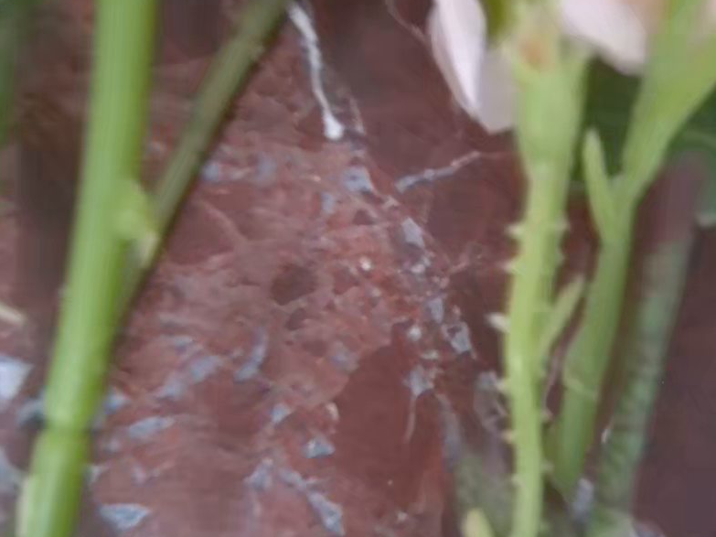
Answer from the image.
Depth reading at the spot at pixel x=268, y=133? (in mm) Number only.
102

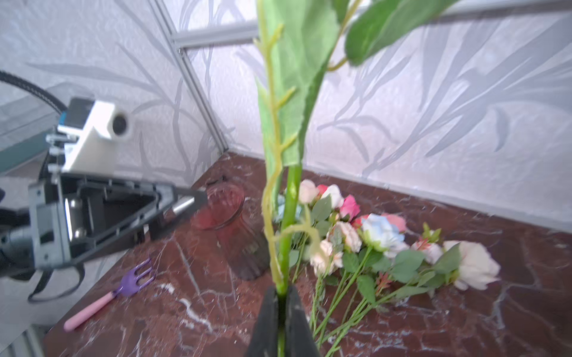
Depth reading at the spot at pixel x=410, y=328? (in mm) Number only.
354

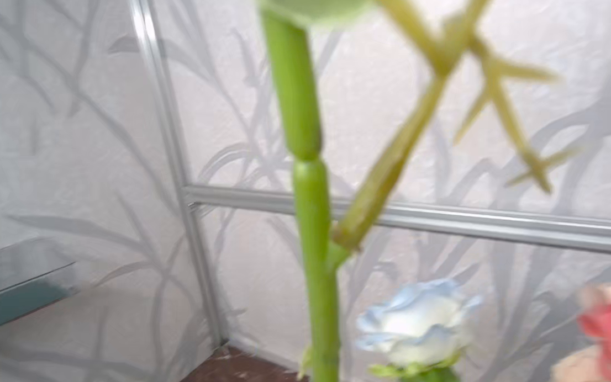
Depth reading at the spot at pixel x=232, y=20? (in mm) Number only.
718

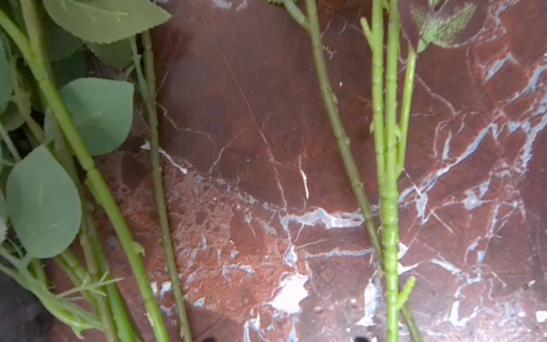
Depth reading at the spot at pixel x=176, y=107? (in mm) Number only.
177

